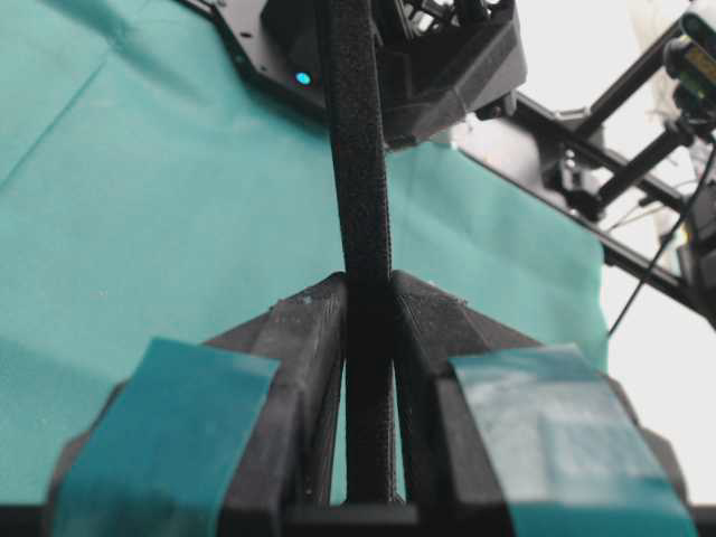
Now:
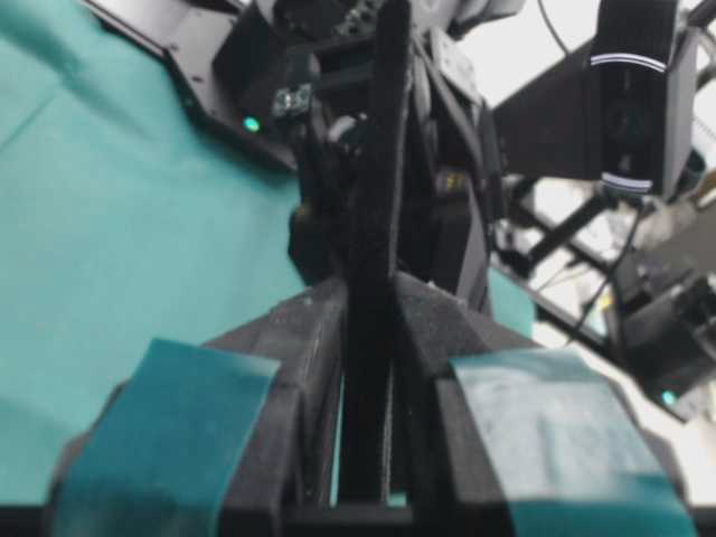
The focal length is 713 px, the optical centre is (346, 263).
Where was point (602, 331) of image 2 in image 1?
[676, 271]
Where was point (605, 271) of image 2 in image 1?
[681, 208]
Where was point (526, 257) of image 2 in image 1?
[594, 198]
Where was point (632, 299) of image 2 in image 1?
[710, 236]
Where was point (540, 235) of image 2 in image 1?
[610, 174]
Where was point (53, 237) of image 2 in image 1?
[110, 207]
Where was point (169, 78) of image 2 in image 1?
[218, 36]
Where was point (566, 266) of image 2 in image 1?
[639, 204]
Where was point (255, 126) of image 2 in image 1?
[306, 81]
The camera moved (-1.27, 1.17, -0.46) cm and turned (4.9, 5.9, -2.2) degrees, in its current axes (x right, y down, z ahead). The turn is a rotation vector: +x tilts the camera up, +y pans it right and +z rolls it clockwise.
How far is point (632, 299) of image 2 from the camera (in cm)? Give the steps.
Match in image 1: (710, 236)
Lens distortion: small
Corrected for the turn = (710, 236) rotated by (-4.9, -5.9, 2.2) degrees = (622, 309)
Disparity in x = 622 - 632 = -10 px
Pixels from centre = 622 - 346 = 276 px
Depth = (focal length · move right - pixels from centre · move ahead) / disparity = (713 · (-1.27) - 276 · (-0.46)) / (-10) = (-905.51 - (-126.96)) / (-10) = -778.55 / (-10) = 77.9 cm
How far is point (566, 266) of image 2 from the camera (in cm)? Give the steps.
Match in image 1: (639, 204)
Lens distortion: small
Corrected for the turn = (639, 204) rotated by (-4.9, -5.9, 2.2) degrees = (557, 276)
Disparity in y = 276 - 266 = 10 px
Pixels from centre = 276 - 263 = 13 px
Depth = (focal length · move down - pixels from centre · move ahead) / disparity = (713 · 1.17 - 13 · (-0.46)) / 10 = (834.21 - (-5.98)) / 10 = 840.19 / 10 = 84.0 cm
